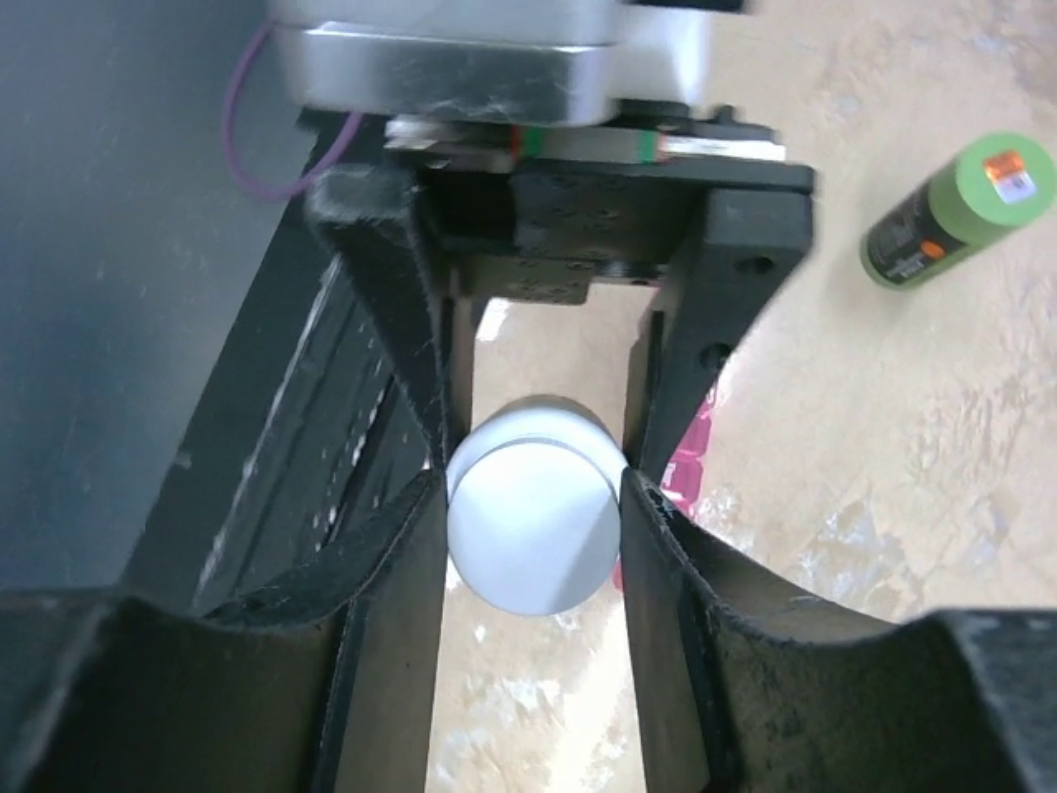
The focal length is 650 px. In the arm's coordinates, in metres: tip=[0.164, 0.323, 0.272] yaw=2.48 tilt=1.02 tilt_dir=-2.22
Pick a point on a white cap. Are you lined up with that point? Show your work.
White cap: at (534, 478)
Spot straight below the gripper: (535, 484)
Offset right in the image ≈ 0.000 m
Offset up in the image ≈ 0.001 m
Image right, in the arm's axes = (cos(yaw), sin(yaw)) = (cos(2.48), sin(2.48)) = (-0.789, 0.614)
Image up, in the arm's axes = (-sin(yaw), cos(yaw)) = (-0.614, -0.789)
Move = offset right × image right + offset up × image up = 0.000 × (-0.789, 0.614) + 0.001 × (-0.614, -0.789) = (-0.001, -0.001) m
New position = tip + move = (0.164, 0.323) + (-0.001, -0.001) = (0.163, 0.322) m
Length of the move = √((-0.001)² + (-0.001)²) = 0.001 m
Lined up (within 0.02 m)? 0.001 < 0.02, so yes
